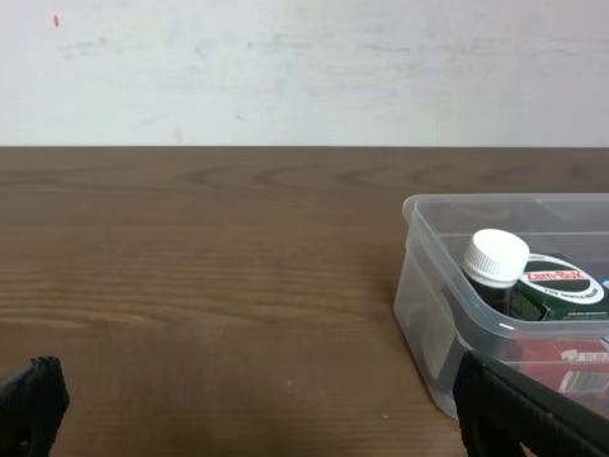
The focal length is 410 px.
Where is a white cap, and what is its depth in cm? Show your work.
Pixel: (496, 254)
Edges: (486, 284), (504, 231)
Apparent size = sqrt((504 - 486)^2 + (284 - 231)^2) = 56 px
Physical size ≈ 3.3 cm
Distance = focal length * physical size / apparent size = 410 * 3.3 / 56 = 24.2 cm
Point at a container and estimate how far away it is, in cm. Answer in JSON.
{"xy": [593, 227], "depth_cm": 32.5}
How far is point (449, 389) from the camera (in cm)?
25.7
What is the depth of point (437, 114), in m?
0.600
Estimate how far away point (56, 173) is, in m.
0.531
